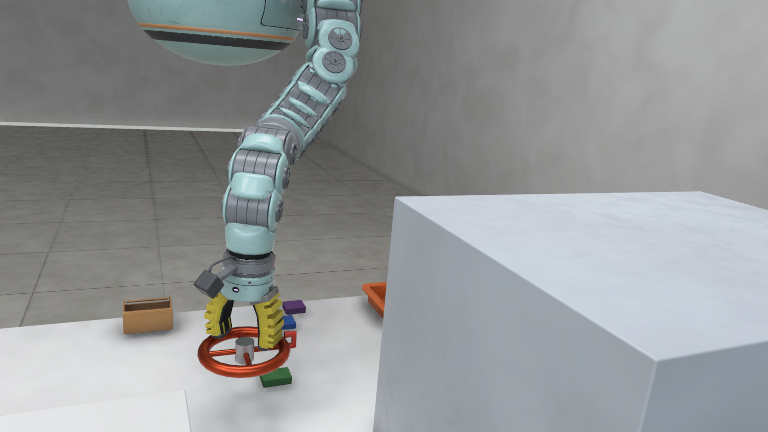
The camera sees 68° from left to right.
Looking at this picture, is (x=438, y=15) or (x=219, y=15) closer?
(x=219, y=15)

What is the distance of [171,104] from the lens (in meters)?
8.29

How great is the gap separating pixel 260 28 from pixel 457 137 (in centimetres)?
391.5

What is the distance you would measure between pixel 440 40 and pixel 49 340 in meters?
4.60

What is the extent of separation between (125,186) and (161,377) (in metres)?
4.49

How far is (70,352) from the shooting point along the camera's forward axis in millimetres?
921

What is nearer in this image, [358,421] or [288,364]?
[358,421]

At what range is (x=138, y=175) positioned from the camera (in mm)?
5335

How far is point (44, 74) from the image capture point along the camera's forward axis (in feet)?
24.86

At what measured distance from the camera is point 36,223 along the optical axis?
12.471 feet

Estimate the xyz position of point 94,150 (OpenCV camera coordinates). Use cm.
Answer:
(-319.2, -72.2, 626.7)

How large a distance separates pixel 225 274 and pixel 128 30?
8.26 m

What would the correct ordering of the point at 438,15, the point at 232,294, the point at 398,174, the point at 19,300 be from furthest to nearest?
the point at 398,174
the point at 438,15
the point at 19,300
the point at 232,294

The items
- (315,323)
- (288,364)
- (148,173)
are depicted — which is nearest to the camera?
(288,364)

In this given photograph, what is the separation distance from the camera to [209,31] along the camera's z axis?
1.00 metres

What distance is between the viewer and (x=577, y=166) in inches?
138.99

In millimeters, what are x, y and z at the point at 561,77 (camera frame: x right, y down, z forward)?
(1137, -887, 3639)

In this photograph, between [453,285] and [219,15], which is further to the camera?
[219,15]

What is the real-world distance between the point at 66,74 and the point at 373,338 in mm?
8162

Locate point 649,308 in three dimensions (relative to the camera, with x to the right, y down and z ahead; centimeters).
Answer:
(19.9, 6.9, 42.7)

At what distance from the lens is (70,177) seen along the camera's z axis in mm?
5047

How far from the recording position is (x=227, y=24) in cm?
100.0

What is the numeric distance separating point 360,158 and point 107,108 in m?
3.83
